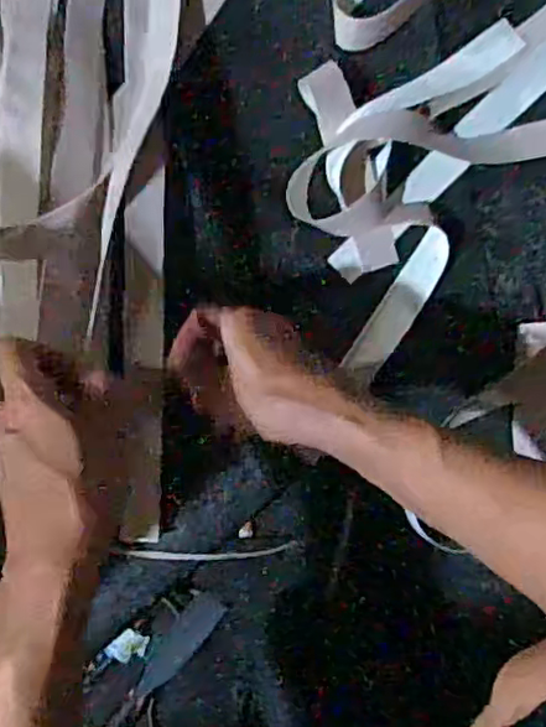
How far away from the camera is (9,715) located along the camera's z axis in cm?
29.2

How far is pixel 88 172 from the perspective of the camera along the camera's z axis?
0.509m

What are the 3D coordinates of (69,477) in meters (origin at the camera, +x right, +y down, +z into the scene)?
(-0.097, 0.055, 0.341)

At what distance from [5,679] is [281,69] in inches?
17.41

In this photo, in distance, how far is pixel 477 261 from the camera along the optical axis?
1.849ft

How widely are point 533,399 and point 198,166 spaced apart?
11.59 inches

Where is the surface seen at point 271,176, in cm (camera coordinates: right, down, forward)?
(-0.3, -13.4, 55.1)

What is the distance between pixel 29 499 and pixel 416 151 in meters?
0.377

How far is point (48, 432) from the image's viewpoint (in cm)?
34.5

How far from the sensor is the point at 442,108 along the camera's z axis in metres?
0.562

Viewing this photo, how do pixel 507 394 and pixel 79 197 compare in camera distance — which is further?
pixel 507 394

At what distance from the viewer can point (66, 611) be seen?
1.025 ft

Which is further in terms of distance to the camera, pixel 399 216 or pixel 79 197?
pixel 399 216

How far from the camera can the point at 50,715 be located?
0.297 metres

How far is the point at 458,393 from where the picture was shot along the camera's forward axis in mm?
544

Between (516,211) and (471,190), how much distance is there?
0.125 ft

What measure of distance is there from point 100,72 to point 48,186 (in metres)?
0.104

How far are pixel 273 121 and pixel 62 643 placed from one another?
0.390 metres

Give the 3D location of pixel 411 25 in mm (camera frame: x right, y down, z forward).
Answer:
(96, -239, 562)

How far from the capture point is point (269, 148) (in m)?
0.548
